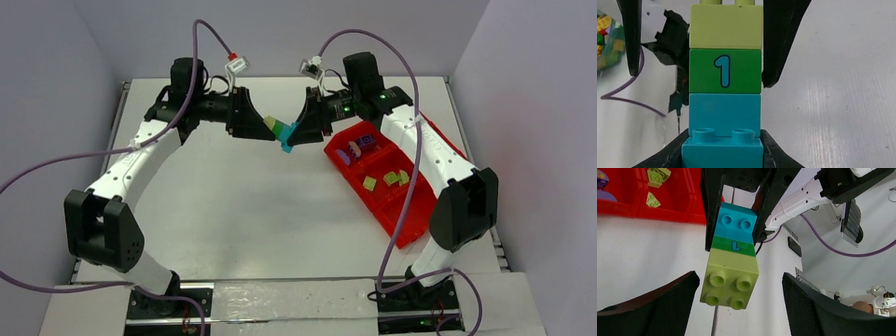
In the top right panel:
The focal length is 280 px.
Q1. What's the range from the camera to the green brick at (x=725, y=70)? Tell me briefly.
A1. About 11.8 cm.

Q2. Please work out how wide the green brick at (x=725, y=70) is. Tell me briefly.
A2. About 1.8 cm across.

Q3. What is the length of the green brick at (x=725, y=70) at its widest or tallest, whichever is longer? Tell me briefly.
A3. Estimated 3.1 cm.

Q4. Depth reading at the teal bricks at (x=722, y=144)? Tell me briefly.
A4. 11.0 cm.

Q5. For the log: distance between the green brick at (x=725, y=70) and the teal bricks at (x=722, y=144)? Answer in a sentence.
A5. I get 3.1 cm.

